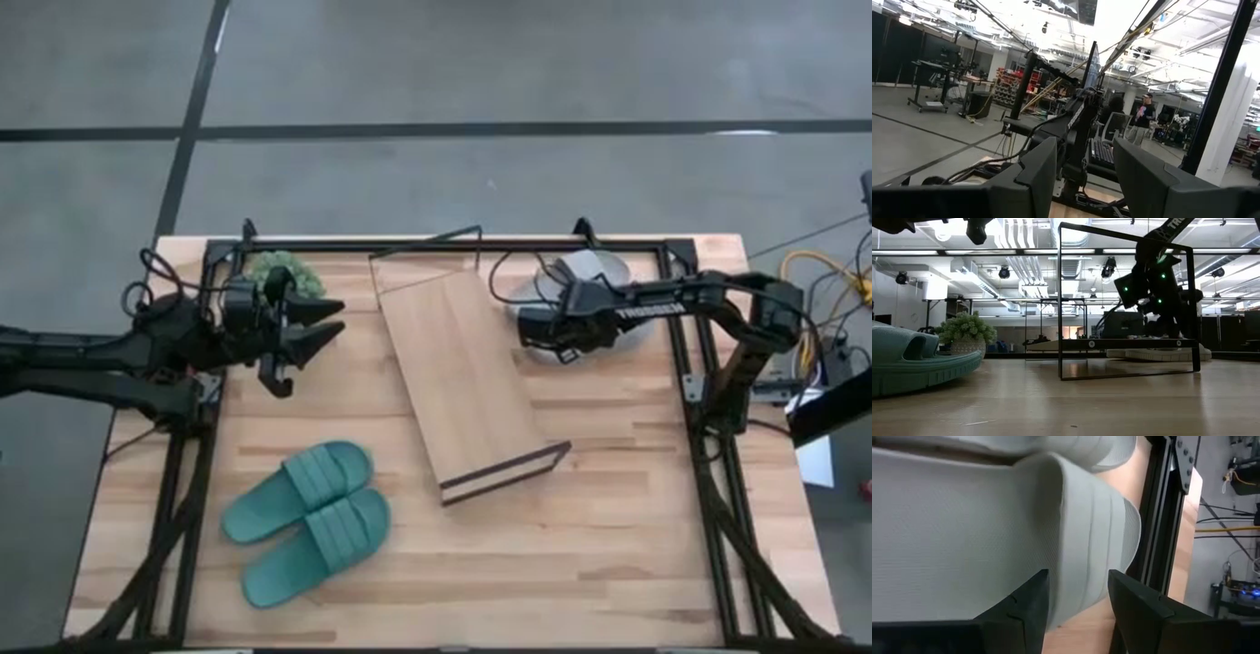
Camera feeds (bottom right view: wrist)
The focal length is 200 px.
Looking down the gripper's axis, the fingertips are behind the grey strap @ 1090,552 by 19 mm.
